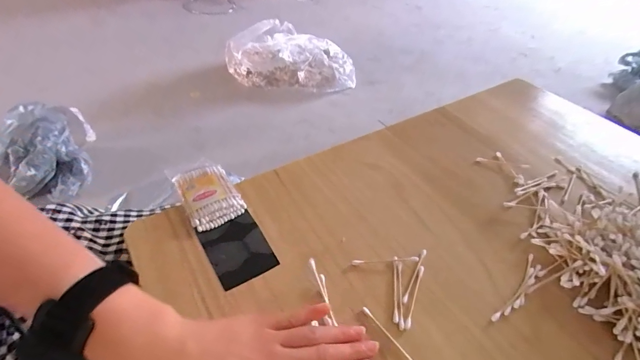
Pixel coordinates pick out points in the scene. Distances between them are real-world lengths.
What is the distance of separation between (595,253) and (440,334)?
0.659ft

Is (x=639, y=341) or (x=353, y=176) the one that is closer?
(x=639, y=341)

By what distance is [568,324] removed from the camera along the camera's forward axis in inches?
12.78

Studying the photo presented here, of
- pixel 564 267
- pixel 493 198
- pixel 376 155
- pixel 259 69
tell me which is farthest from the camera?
pixel 259 69

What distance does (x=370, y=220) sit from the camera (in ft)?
1.345

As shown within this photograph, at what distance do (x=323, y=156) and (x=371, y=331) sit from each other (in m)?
0.251

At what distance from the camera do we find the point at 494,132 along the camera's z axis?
0.545 m

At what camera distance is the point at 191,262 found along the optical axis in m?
0.338

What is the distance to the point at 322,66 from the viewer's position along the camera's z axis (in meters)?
1.594

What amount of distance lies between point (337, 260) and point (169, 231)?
0.186 meters

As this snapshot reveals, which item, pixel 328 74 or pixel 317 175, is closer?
pixel 317 175

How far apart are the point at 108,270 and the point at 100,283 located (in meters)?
0.011

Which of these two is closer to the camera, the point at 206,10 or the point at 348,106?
the point at 348,106

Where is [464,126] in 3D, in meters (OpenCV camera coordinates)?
(0.242, -0.089, 0.554)

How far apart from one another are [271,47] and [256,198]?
1.262m

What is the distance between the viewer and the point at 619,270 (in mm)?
342

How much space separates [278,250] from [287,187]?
9.9 centimetres

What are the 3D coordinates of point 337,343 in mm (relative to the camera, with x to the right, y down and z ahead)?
(15, 136, 277)

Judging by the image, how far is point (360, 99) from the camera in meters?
1.647

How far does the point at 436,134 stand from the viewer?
20.54 inches

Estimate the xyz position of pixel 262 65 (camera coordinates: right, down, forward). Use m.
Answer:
(-0.258, -0.510, 1.475)

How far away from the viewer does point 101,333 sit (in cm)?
21.2

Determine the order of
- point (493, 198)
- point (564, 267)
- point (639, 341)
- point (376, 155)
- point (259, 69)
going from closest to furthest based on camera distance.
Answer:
point (639, 341)
point (564, 267)
point (493, 198)
point (376, 155)
point (259, 69)
